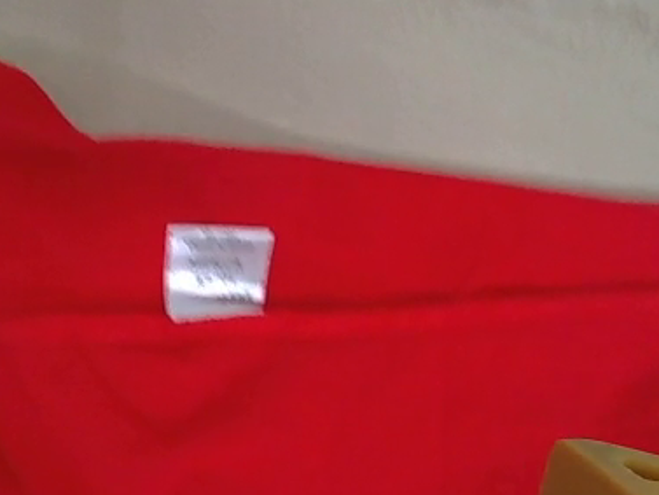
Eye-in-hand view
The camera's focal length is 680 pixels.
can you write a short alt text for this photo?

a close view of red cloth with a small white label, lying on a pale surface.

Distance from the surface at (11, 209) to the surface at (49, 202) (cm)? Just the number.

1.1

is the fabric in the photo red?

yes, bright red

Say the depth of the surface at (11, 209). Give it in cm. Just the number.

19.2

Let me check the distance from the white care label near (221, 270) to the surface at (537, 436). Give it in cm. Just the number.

11.9

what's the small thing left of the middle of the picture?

a white fabric tag

